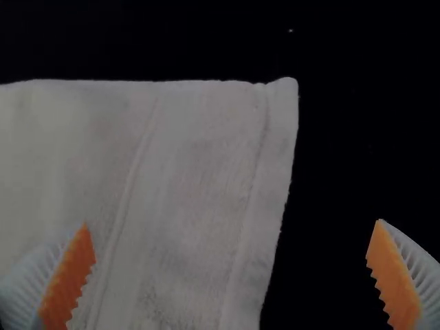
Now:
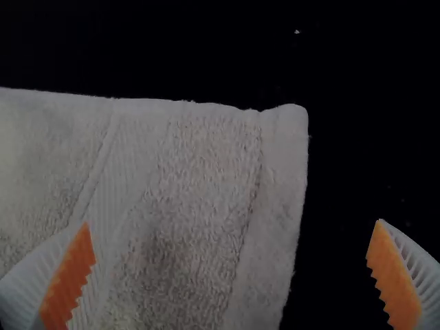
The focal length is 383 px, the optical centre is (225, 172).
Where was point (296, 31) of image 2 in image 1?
[290, 30]
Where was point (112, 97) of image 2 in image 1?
[158, 81]
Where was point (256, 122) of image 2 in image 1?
[262, 91]
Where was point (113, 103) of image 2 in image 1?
[159, 86]
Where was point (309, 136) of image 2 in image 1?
[299, 97]
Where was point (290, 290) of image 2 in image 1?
[291, 196]
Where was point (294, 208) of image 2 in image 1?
[291, 142]
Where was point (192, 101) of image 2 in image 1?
[218, 80]
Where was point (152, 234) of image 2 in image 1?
[194, 167]
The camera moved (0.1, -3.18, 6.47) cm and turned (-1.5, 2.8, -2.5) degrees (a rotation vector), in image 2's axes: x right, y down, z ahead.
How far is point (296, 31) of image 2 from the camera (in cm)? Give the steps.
Match in image 1: (290, 30)
Lens distortion: too large to triangulate
Estimated depth: about 17.0 cm
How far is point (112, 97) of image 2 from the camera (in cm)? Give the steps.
Match in image 1: (158, 81)
Lens distortion: too large to triangulate
Estimated depth: about 17.4 cm
